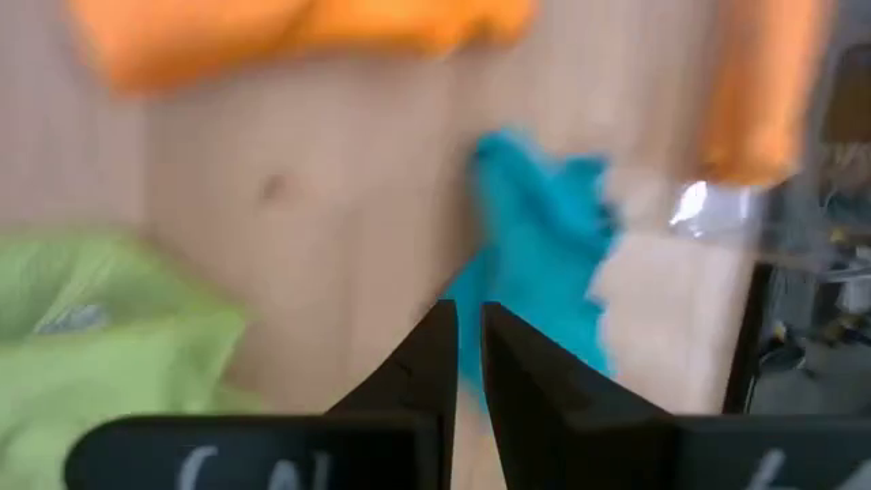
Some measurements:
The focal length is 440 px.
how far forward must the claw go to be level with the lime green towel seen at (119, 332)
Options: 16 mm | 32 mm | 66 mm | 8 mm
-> 32 mm
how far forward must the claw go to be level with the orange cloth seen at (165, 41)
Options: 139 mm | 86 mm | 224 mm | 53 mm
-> 86 mm
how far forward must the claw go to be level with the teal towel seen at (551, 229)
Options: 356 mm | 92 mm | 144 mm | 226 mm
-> 144 mm
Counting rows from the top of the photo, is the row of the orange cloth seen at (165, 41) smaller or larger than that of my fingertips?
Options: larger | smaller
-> smaller
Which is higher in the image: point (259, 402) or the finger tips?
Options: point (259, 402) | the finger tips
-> the finger tips
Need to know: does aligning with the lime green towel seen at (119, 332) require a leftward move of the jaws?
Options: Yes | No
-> Yes
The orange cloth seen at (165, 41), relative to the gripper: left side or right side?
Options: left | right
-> left
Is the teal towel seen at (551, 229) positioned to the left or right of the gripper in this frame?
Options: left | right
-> right
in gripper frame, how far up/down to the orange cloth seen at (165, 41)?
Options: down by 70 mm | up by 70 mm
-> up by 70 mm
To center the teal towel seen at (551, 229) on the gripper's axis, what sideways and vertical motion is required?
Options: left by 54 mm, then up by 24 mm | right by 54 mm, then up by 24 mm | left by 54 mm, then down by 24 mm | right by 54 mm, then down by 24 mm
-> right by 54 mm, then down by 24 mm
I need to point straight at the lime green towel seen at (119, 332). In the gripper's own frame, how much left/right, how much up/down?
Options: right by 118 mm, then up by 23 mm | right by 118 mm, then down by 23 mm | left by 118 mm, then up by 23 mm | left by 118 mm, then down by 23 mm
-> left by 118 mm, then down by 23 mm
